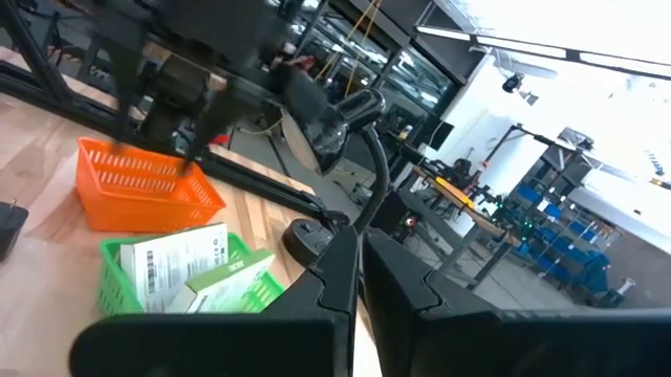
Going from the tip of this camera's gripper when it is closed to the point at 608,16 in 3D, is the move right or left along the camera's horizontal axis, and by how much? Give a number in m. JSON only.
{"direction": "right", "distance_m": 1.994}

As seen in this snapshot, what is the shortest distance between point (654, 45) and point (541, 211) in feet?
7.36

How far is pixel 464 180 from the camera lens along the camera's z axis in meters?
3.53

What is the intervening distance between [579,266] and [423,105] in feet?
8.95

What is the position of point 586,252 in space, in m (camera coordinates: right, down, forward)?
(2.982, 0.782, 3.973)

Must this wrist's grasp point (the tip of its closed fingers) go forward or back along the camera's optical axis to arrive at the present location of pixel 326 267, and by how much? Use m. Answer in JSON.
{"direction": "back", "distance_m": 0.033}

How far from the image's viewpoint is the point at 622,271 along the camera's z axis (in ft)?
12.46

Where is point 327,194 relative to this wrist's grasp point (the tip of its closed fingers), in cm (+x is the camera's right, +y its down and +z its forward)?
(-7.8, 6.0, 351.1)

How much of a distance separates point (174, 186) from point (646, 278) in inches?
194.45

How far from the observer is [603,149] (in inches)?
149.83

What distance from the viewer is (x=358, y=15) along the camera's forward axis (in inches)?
153.73

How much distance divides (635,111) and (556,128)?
72.3cm

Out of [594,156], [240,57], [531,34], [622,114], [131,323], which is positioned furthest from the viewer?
[594,156]

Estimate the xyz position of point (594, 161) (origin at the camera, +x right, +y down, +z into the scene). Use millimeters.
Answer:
(3034, -290, 3912)

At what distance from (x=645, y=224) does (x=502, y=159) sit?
1.72 metres

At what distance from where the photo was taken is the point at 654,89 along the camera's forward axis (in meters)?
3.24

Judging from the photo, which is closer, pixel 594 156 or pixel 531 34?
pixel 531 34

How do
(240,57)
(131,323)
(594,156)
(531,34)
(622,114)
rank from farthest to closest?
(594,156)
(622,114)
(531,34)
(240,57)
(131,323)

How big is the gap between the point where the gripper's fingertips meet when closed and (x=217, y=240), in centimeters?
28.6

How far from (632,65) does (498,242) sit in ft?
5.77

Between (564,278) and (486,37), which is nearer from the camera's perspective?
(486,37)

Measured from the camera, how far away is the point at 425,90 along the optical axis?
4.47 metres

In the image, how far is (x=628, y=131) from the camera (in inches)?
140.73

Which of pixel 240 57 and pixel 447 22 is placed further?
pixel 447 22

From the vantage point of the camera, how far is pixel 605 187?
3910 mm

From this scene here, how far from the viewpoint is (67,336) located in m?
0.26

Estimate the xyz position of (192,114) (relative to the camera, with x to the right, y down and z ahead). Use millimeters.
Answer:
(-245, -125, 586)
